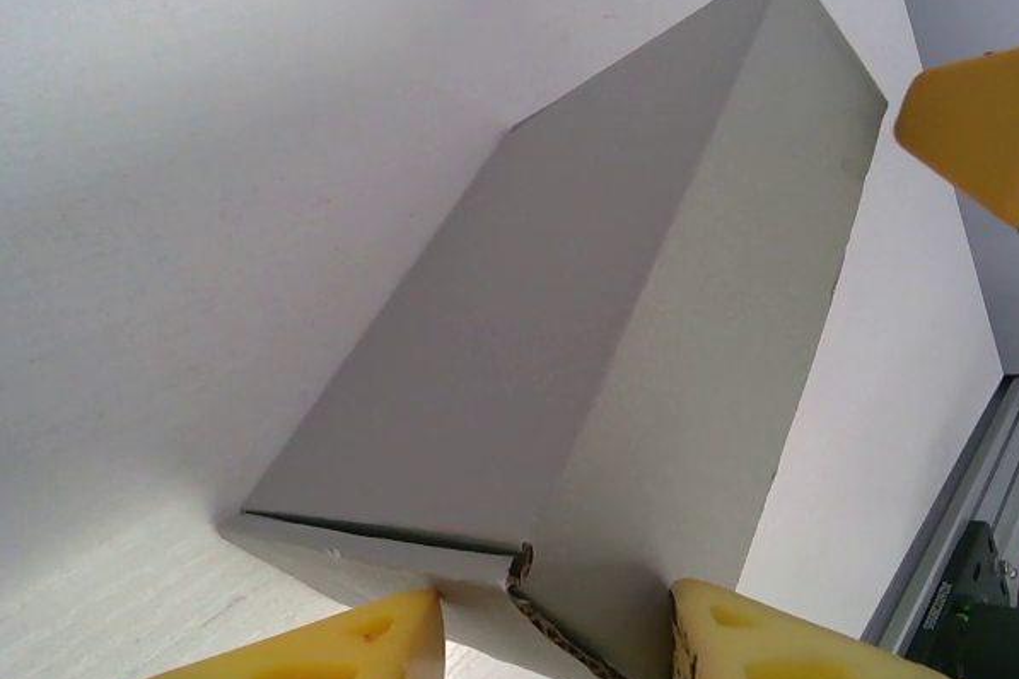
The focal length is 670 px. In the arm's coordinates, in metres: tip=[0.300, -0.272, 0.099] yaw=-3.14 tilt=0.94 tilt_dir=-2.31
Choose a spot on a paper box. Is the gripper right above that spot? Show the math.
Paper box: at (632, 340)
Spot straight below the gripper: (554, 621)
Offset right in the image ≈ 0.006 m
Offset up in the image ≈ 0.039 m
Image right, in the arm's axes = (cos(yaw), sin(yaw)) = (cos(-3.14), sin(-3.14)) = (-1.000, -0.002)
Image up, in the arm's axes = (-sin(yaw), cos(yaw)) = (0.002, -1.000)
Move = offset right × image right + offset up × image up = 0.006 × (-1.000, -0.002) + 0.039 × (0.002, -1.000) = (-0.006, -0.039) m
New position = tip + move = (0.300, -0.272) + (-0.006, -0.039) = (0.294, -0.311) m
Distance to move = √((-0.006)² + (-0.039)²) = 0.039 m
Lined up (within 0.02 m)? 0.039 ≥ 0.02, so no
